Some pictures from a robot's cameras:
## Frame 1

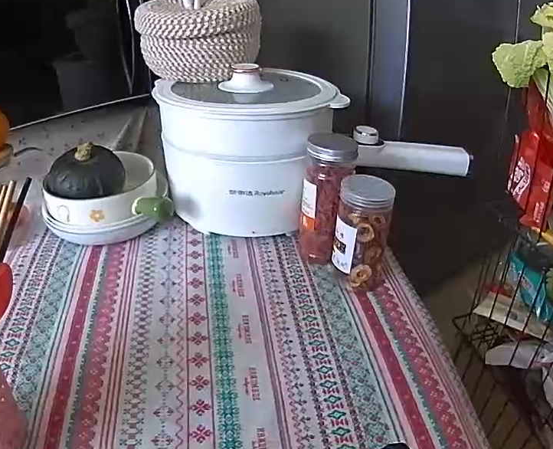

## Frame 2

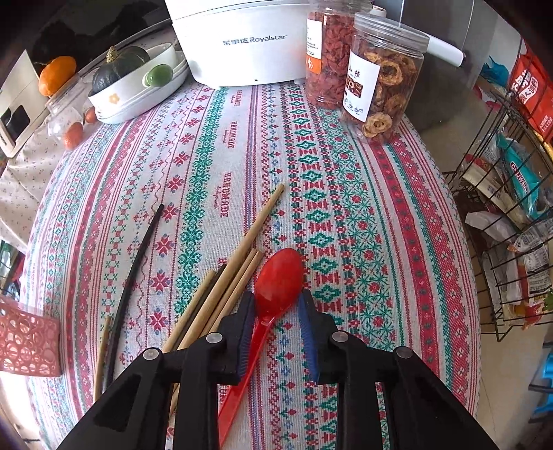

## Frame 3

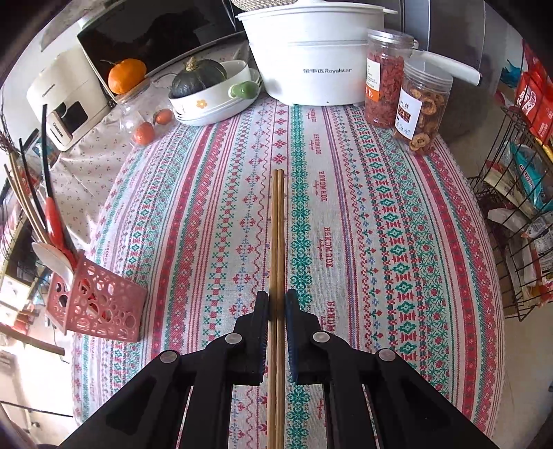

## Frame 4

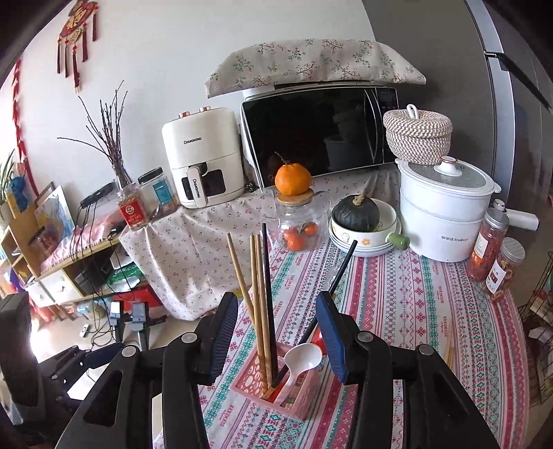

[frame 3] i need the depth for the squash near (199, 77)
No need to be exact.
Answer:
24cm.
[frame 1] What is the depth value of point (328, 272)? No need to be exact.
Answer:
55cm.
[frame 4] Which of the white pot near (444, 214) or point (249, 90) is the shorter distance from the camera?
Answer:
The white pot near (444, 214).
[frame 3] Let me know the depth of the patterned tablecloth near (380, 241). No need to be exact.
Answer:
18cm.
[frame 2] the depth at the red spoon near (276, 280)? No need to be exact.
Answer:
12cm.
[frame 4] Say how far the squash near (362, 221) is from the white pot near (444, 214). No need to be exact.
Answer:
17cm.
